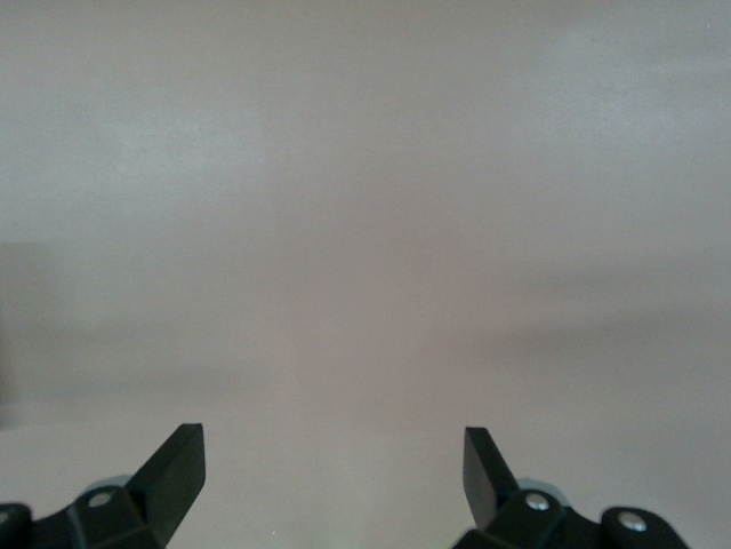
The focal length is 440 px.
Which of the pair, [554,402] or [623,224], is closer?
[623,224]

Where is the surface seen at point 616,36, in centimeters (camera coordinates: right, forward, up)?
(27.9, 49.3, 27.0)

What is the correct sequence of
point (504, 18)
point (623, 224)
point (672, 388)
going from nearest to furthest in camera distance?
point (504, 18) < point (623, 224) < point (672, 388)

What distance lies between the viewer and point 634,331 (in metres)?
0.554

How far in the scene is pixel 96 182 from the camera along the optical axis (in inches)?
21.35

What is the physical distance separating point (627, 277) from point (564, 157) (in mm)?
168

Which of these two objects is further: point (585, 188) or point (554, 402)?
point (554, 402)

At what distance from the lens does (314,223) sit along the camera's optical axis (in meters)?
0.543

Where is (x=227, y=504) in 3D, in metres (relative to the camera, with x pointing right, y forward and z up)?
(-0.198, 0.619, -0.322)

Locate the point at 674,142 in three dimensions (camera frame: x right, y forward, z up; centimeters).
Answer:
(35.7, 51.1, 15.6)

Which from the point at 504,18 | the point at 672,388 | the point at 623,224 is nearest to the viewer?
the point at 504,18

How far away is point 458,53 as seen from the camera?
0.502 meters

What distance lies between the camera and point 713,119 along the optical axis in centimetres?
50.5

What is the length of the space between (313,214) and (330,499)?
39.2 cm

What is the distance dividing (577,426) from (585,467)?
6.2cm

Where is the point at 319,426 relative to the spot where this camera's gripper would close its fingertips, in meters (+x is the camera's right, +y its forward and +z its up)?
(-0.055, 0.428, -0.141)

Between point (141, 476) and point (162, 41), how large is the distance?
54.1cm

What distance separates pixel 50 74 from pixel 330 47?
33.5 centimetres

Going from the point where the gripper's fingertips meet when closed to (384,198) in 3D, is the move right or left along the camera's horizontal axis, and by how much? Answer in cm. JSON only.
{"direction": "right", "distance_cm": 3.0}

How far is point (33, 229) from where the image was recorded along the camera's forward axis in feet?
1.823

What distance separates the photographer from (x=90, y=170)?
0.540 metres

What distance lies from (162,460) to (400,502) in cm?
56.0

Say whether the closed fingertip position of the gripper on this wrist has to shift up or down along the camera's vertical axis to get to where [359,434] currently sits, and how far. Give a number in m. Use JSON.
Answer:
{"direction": "down", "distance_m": 0.152}

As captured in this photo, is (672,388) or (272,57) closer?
(272,57)

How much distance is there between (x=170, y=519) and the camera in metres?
0.124

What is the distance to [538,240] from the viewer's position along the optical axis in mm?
538

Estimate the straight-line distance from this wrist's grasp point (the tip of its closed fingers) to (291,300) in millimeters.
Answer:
408
